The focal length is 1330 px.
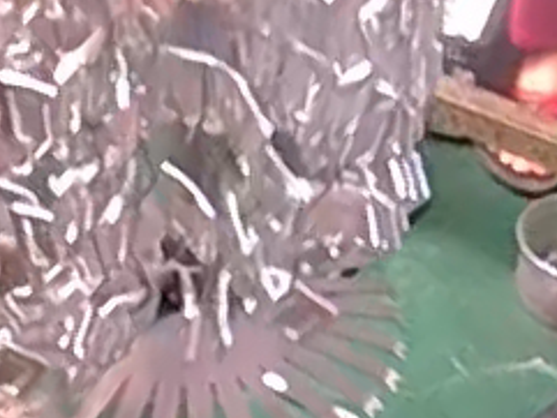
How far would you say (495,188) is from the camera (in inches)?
48.38

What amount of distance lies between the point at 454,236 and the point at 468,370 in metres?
0.156

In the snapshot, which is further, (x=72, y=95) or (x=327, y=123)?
(x=327, y=123)

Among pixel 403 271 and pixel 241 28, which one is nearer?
pixel 241 28

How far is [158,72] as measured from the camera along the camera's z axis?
0.445 m

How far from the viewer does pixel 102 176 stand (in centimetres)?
47.3

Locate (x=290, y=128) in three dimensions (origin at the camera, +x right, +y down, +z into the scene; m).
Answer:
(0.004, -0.029, 0.474)

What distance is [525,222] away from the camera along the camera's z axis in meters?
1.130

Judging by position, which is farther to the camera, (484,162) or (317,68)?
(484,162)

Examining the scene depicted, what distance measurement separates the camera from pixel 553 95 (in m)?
1.285

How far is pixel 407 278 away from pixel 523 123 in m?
0.164

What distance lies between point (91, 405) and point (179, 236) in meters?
0.121

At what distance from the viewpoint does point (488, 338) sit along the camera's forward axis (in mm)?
1093

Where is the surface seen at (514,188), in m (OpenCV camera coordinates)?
(0.219, -0.019, 1.235)

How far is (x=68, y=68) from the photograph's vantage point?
43.4 centimetres

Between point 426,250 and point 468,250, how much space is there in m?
0.041

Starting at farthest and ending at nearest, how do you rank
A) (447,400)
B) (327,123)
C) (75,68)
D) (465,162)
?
(465,162)
(447,400)
(327,123)
(75,68)

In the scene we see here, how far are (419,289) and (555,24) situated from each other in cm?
32.8

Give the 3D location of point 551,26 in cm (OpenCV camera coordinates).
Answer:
(26.2, -17.6, 127.6)

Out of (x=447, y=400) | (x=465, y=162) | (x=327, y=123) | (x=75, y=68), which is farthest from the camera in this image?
(x=465, y=162)

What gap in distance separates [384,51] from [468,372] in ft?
1.974

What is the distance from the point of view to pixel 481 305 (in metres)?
1.119

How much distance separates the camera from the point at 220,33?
17.44 inches
